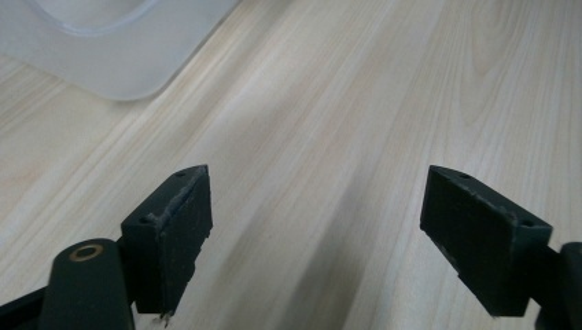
is the camera less than 8 cm away from pixel (390,138)
Options: Yes | No
=> No
What is the distance between the camera and pixel (65,110)?
Options: 14.6 cm | 29.7 cm | 7.2 cm | 3.5 cm
=> 14.6 cm
Nearer to camera: pixel (566,138), or pixel (431,314)?
Options: pixel (566,138) | pixel (431,314)
=> pixel (431,314)
So how far away from us is pixel (288,147) in this picture?
Options: 8.7 cm | 5.1 cm | 14.9 cm | 3.0 cm
=> 14.9 cm
Work out how far pixel (393,47) is from the camera's viewpoint.
Options: 10.7 cm | 18.9 cm
=> 18.9 cm
distance from camera to pixel (327,113)?
Options: 65.6 cm | 16.1 cm | 32.5 cm
=> 16.1 cm
